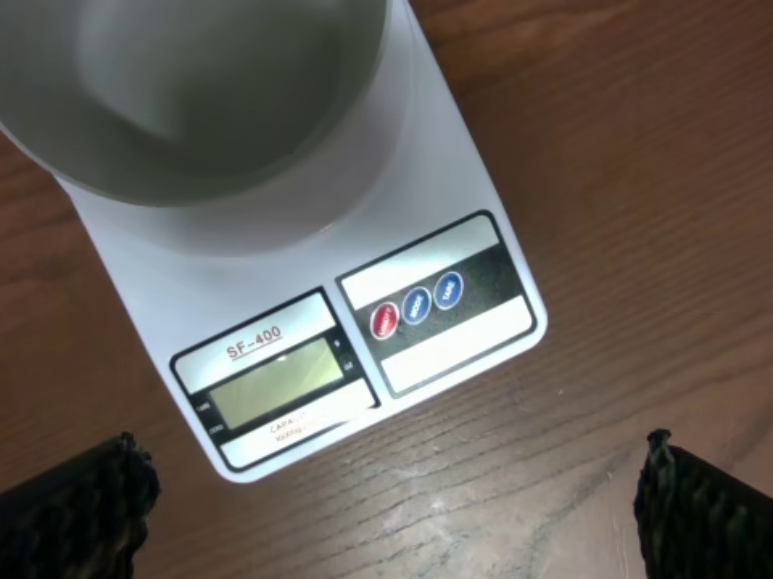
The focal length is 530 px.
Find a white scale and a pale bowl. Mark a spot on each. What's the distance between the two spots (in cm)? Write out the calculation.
White scale: at (429, 348), depth: about 21.5 cm
Pale bowl: at (187, 97), depth: about 18.5 cm
Difference in the image plane: about 12.7 cm
Depth difference = 21.5 - 18.5 = 3.0 cm
Straight-line distance = sqrt(difference in the image plane^2 + depth difference^2) = sqrt(12.7^2 + 3.0^2) = 13.0 cm
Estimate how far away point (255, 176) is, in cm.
16.4
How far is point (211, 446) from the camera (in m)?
0.211
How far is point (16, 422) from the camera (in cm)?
22.3
